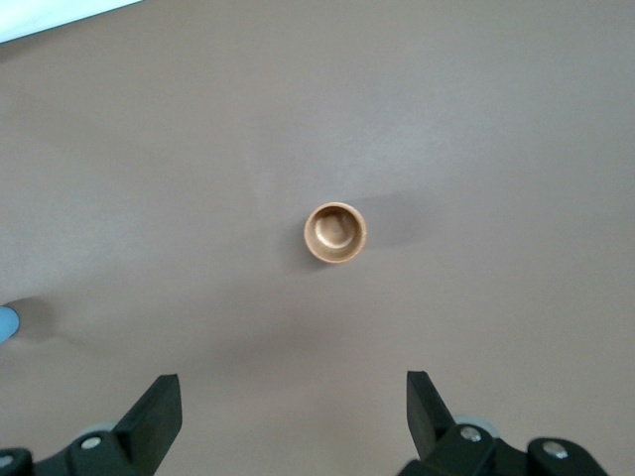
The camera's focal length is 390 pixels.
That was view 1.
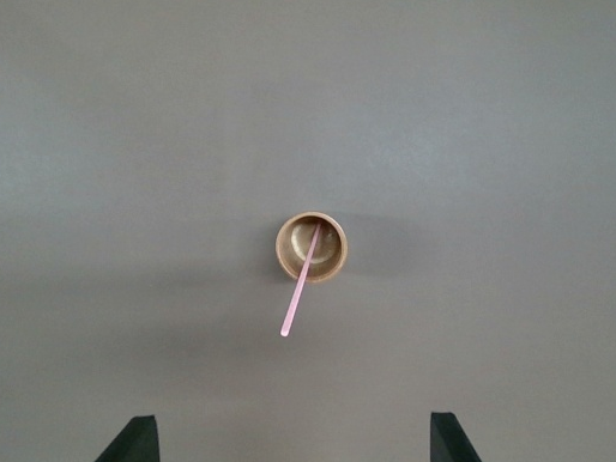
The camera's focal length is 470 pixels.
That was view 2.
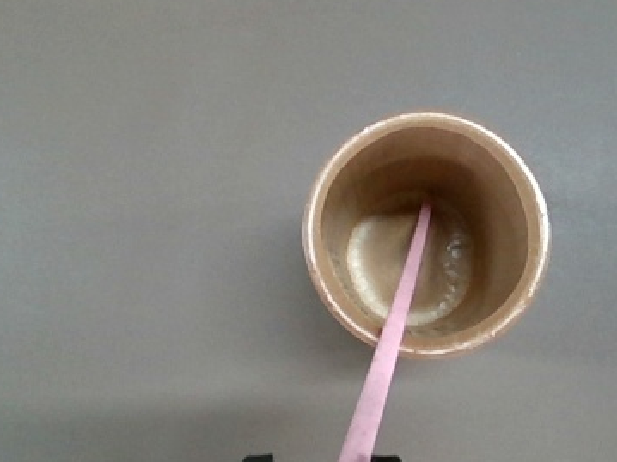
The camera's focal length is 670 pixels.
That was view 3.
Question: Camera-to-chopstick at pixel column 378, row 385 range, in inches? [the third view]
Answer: Depth: 7.5 in.

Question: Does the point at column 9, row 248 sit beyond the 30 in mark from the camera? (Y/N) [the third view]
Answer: N.

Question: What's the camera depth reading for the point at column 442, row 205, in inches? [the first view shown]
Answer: Close to 24.2 in.

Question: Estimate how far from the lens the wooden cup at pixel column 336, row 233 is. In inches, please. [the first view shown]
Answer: About 23.8 in.

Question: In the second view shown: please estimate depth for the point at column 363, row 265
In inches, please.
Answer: 25.5 in, roughly.

